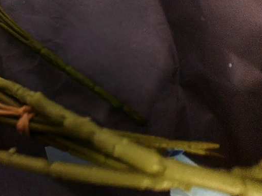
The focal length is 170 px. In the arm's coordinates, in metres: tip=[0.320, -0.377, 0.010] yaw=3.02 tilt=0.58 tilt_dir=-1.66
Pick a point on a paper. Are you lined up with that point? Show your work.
Paper: pixel (119, 30)
Where the gripper would land: (110, 181)
Gap right in the picture ≈ 0.006 m
Gap up in the picture ≈ 0.092 m
Picture right, in the arm's axes = (cos(yaw), sin(yaw)) = (cos(3.02), sin(3.02)) = (-0.993, 0.121)
Picture up, in the arm's axes = (-sin(yaw), cos(yaw)) = (-0.121, -0.993)
Move = gap right × picture right + gap up × picture up = 0.006 × (-0.993, 0.121) + 0.092 × (-0.121, -0.993) = (-0.017, -0.091) m
Goal = tip + move = (0.320, -0.377) + (-0.017, -0.091) = (0.303, -0.468) m
Length of the move = √((-0.017)² + (-0.091)²) = 0.093 m
Lined up (within 0.02 m)? 0.093 ≥ 0.02, so no
